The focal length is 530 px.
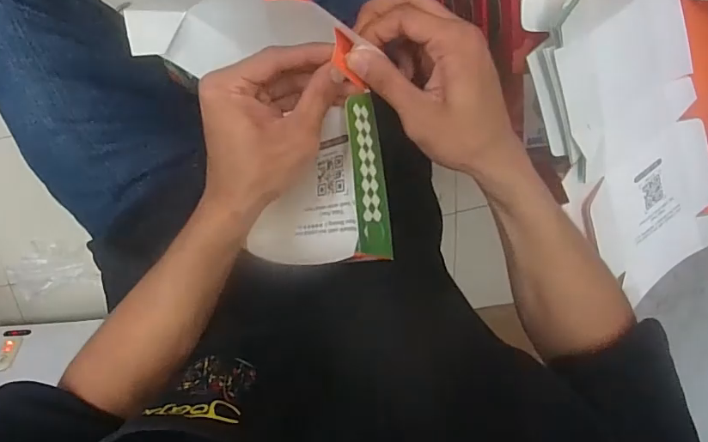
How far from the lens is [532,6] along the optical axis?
0.37m

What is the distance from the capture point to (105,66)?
411 millimetres

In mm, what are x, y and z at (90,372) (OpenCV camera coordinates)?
(-180, 114, 332)

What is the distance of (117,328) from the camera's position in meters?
0.34

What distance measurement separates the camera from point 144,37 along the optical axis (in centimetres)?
34.6

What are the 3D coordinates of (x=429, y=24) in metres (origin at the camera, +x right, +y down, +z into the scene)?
(0.050, -0.115, 0.302)

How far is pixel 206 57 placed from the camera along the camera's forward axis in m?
0.38

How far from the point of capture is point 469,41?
291 millimetres

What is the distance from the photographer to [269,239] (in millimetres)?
388

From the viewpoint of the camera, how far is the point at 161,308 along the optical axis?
0.33 meters

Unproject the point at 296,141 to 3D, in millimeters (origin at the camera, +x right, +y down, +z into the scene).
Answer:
(-34, -48, 317)

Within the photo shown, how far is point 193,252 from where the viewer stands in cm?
33.2
